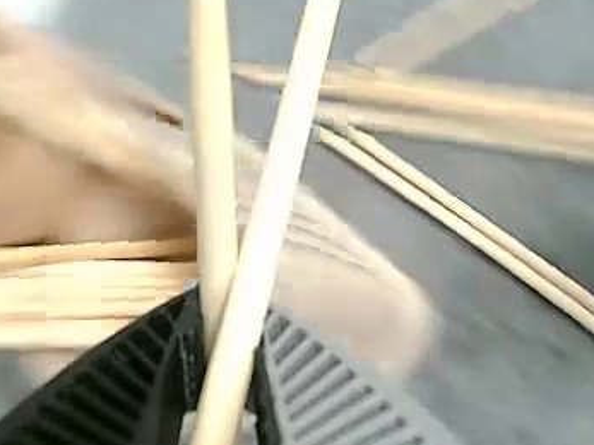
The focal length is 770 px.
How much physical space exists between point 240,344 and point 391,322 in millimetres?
192

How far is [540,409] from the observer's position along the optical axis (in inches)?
12.08

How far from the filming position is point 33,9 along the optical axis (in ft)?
1.484

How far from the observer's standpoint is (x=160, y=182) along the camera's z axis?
0.226m

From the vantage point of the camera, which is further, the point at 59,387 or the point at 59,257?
the point at 59,257

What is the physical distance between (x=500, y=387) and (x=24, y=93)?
212 mm

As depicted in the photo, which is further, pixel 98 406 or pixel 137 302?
pixel 137 302

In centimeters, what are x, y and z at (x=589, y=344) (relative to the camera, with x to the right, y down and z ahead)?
(10.9, 4.6, 30.4)

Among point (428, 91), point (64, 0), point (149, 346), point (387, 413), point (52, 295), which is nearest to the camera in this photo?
point (387, 413)

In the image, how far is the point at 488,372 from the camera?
31.6 centimetres

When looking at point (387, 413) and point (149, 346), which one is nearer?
point (387, 413)

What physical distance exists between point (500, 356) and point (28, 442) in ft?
0.820

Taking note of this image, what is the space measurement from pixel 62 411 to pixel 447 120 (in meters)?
0.264

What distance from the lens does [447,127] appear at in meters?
0.336

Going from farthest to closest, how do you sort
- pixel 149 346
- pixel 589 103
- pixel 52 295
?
1. pixel 589 103
2. pixel 52 295
3. pixel 149 346

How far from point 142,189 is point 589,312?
17.9 cm

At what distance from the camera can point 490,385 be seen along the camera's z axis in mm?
315

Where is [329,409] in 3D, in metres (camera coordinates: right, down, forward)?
(0.004, 0.024, 0.101)

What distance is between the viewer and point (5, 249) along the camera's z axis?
0.732 ft

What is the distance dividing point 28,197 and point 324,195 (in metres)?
0.161

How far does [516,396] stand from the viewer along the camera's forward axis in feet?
1.019

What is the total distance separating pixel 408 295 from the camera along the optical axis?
0.332 m

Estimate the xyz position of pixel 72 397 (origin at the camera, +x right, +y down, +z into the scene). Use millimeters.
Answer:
(-30, 24, 104)
